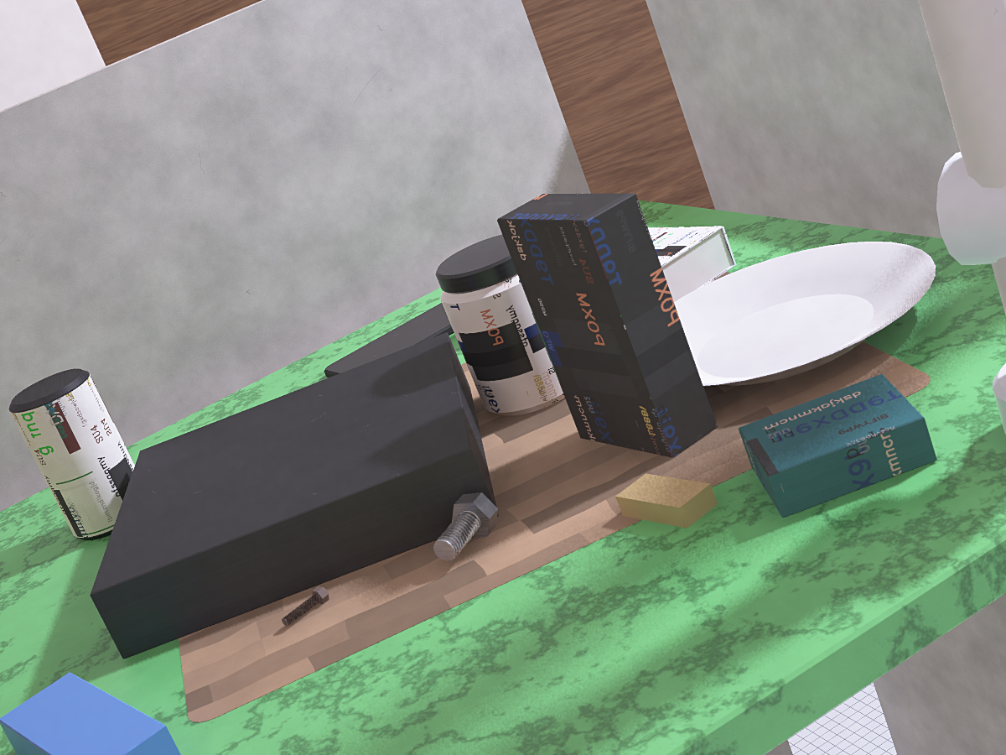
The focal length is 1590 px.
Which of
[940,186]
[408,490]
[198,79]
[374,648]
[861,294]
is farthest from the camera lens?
[198,79]

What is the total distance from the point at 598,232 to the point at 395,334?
0.51 m

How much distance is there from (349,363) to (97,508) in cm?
26.9

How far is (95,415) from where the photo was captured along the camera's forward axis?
48.16 inches

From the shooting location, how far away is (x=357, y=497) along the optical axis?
3.270 ft

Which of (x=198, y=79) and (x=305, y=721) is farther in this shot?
(x=198, y=79)

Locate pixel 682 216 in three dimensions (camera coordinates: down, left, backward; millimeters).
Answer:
(-149, -166, -1469)

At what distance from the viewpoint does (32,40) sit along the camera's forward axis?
3.15m

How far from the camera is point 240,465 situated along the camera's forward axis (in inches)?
44.14

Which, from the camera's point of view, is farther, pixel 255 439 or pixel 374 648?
pixel 255 439

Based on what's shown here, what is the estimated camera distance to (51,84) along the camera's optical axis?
10.427ft

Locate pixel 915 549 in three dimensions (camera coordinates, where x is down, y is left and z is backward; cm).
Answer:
(8.6, -20.6, -79.5)

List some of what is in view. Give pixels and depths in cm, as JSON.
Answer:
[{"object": "box", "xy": [837, 445], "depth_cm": 86.6}]

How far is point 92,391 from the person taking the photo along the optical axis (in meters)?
1.23

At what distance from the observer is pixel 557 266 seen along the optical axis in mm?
992

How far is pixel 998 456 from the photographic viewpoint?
849mm

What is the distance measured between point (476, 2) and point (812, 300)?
61.3cm

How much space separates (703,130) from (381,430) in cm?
67.7
